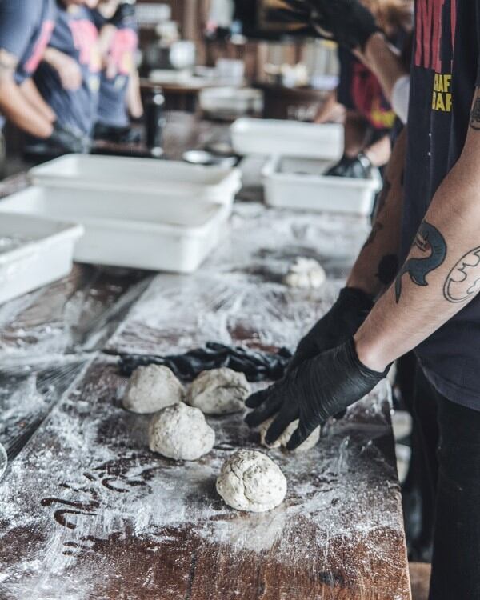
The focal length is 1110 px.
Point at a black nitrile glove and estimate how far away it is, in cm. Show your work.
Pixel: (314, 394)
Opposite edges: (250, 426), (389, 366)
Size in pixels = √((389 - 250)² + (426 - 366)²) = 151 px
Physical size ≈ 22.9 cm
Depth = focal length × physical size / size in pixels = 1110 × 22.9 / 151 = 168.3 cm
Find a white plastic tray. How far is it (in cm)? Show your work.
Pixel: (139, 177)
Opposite edges: (30, 170), (240, 185)
Size in pixels = √((240 - 30)² + (185 - 170)²) = 211 px
Physical size ≈ 49.3 cm
Depth = focal length × physical size / size in pixels = 1110 × 49.3 / 211 = 259.4 cm
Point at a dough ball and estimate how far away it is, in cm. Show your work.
Pixel: (251, 482)
Opposite edges: (220, 471), (285, 494)
Size in pixels = √((285 - 220)² + (494 - 471)²) = 69 px
Physical size ≈ 9.9 cm
Depth = focal length × physical size / size in pixels = 1110 × 9.9 / 69 = 159.3 cm
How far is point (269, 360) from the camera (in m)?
1.94
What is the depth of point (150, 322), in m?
2.08
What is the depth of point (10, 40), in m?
3.09
